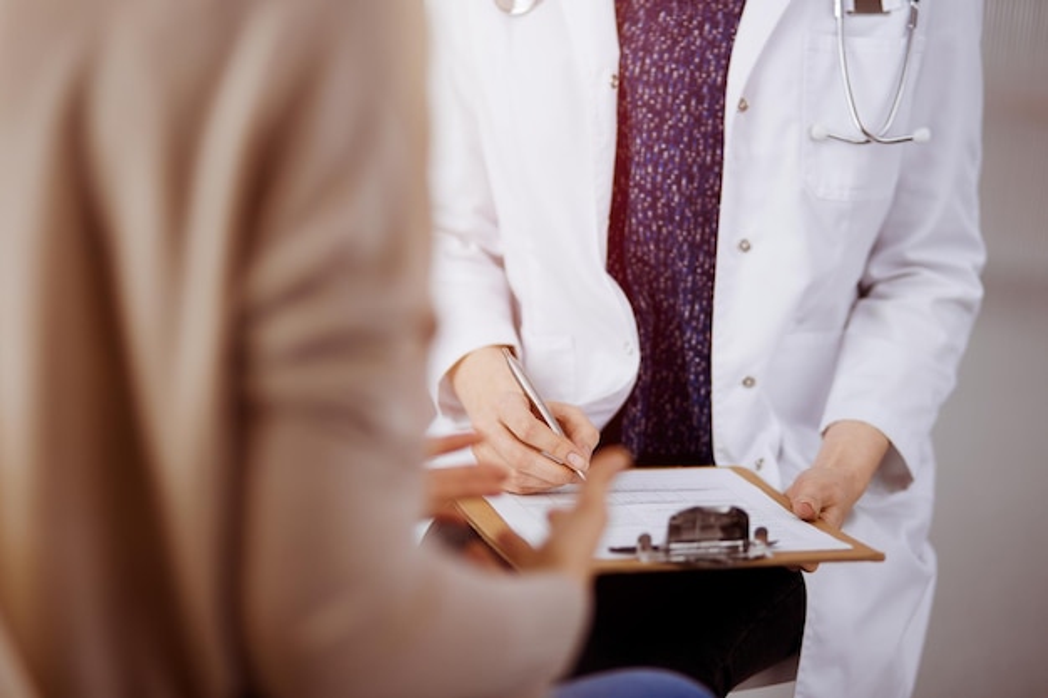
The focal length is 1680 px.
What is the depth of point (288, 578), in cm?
70.1
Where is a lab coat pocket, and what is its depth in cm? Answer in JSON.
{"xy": [837, 119], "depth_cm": 130.3}
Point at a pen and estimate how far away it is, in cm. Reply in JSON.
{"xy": [536, 404], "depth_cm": 119.6}
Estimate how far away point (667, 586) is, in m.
1.166
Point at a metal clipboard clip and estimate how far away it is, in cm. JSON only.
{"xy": [703, 539], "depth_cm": 98.5}
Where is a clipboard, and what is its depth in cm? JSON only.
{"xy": [667, 502], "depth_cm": 110.6}
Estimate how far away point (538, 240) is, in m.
1.312
